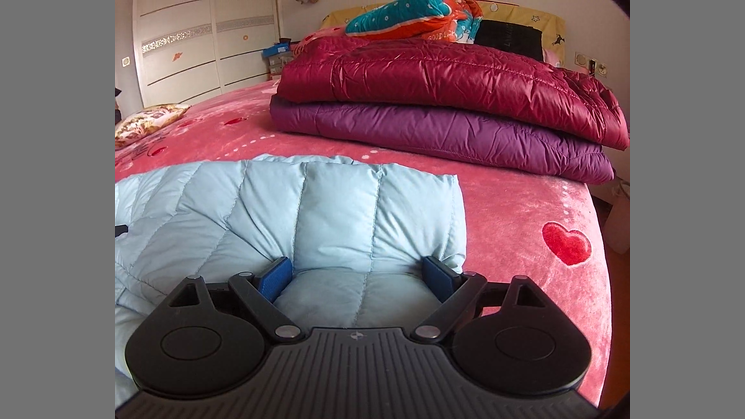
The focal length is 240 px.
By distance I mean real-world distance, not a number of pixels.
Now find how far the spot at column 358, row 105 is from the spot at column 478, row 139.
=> It's about 11 cm.
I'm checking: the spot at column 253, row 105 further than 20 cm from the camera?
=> Yes
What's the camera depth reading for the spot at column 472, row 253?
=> The spot at column 472, row 253 sits about 12 cm away.
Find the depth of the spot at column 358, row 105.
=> I'd estimate 21 cm.
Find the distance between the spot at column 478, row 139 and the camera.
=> 19 cm from the camera.
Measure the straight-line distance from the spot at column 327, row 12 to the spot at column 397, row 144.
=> Around 209 cm, point to point.
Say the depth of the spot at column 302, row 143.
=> Approximately 24 cm.
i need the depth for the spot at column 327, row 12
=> Maybe 151 cm.
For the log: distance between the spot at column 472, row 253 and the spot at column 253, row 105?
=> ~53 cm
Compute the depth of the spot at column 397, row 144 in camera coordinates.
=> The depth is 22 cm.
